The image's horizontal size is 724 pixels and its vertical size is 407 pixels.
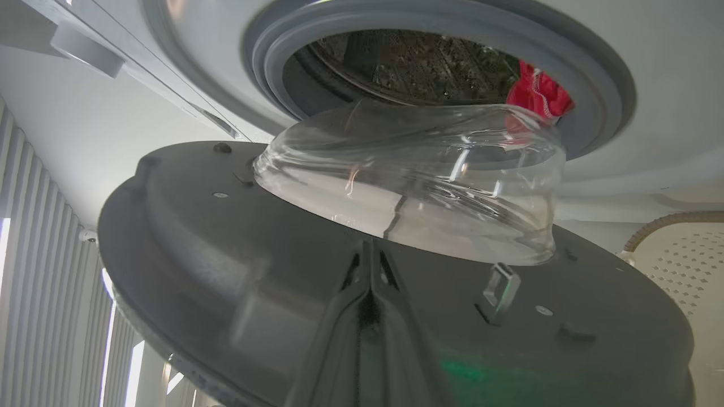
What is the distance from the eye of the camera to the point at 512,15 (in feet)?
0.395

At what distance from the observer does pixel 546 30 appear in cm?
12.2

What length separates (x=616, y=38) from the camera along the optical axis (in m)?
0.115

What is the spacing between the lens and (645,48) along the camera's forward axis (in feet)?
0.381

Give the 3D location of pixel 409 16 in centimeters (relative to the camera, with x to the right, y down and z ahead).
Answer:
(2.5, -9.5, 13.8)

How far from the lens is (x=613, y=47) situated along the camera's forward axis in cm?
12.0

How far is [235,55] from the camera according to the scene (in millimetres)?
226

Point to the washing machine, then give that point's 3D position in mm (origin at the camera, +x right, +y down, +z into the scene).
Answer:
(651,68), at (142, -65, 125)

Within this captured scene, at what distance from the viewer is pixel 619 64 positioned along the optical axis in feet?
0.423

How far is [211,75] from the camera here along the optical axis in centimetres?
27.2
